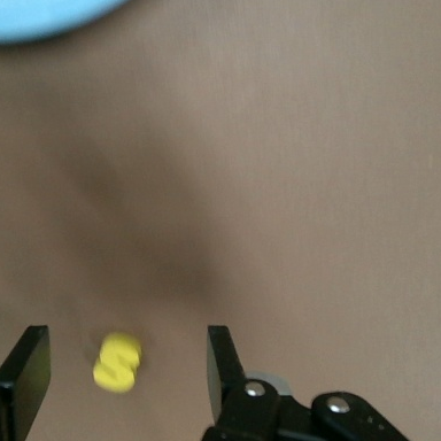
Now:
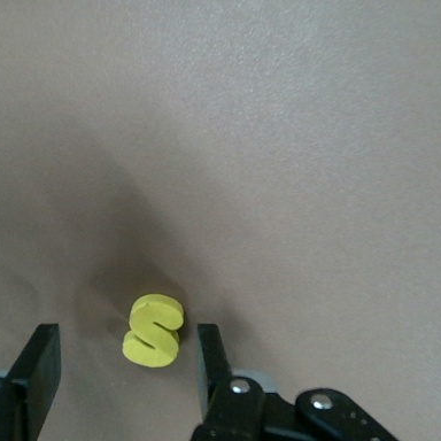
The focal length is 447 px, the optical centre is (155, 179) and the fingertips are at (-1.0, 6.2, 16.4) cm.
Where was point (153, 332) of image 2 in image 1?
[117, 364]
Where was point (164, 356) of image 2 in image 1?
[124, 385]
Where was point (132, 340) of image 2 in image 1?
[100, 368]
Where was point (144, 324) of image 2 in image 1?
[110, 356]
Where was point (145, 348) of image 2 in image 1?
[109, 377]
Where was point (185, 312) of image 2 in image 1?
[142, 350]
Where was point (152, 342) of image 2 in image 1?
[115, 372]
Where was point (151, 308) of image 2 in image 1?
[116, 344]
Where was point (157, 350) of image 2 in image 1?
[119, 380]
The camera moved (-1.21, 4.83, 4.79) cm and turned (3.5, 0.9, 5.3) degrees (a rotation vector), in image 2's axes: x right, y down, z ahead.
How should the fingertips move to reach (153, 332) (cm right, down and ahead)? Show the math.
In image 1: (117, 364)
Lens distortion: small
Corrected for the turn = (117, 364) rotated by (-3.5, -0.9, -5.3) degrees = (128, 400)
Parallax in y = 400 - 332 = 68 px
Pixels from centre = 400 - 179 = 221 px
Depth = (focal length × move down - pixels from centre × move ahead) / parallax = (447 × 4.83 - 221 × 4.79) / 68 = (2159.01 - 1058.59) / 68 = 1100.42 / 68 = 16.2 cm
Right of the camera = (x - centre x) × depth / focal length = (153 - 155) × 16.2 / 447 = -0.1 cm
Down from the camera = (y - centre y) × depth / focal length = (332 - 179) × 16.2 / 447 = 5.5 cm
From the fingertips = (right, down, depth) - fingertips = (-0.1, 5.5, 16.2) - (-1.0, 6.2, 16.4) = (0.9, -0.7, -0.2) cm
Between the fingers? yes
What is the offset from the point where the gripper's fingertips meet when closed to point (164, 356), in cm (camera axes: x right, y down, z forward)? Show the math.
In image 1: (124, 385)
Lens distortion: small
Corrected for the turn = (124, 385) rotated by (-3.5, -0.9, -5.3) degrees = (137, 422)
Parallax in y = 422 - 356 = 66 px
Pixels from centre = 422 - 179 = 243 px
Depth = (focal length × move down - pixels from centre × move ahead) / parallax = (447 × 4.83 - 243 × 4.79) / 66 = (2159.01 - 1163.97) / 66 = 995.04 / 66 = 15.1 cm
Right of the camera = (x - centre x) × depth / focal length = (164 - 155) × 15.1 / 447 = 0.3 cm
Down from the camera = (y - centre y) × depth / focal length = (356 - 179) × 15.1 / 447 = 6.0 cm
From the fingertips = (right, down, depth) - fingertips = (0.3, 6.0, 15.1) - (-1.0, 6.2, 16.4) = (1.3, -0.2, -1.3) cm
Between the fingers? yes
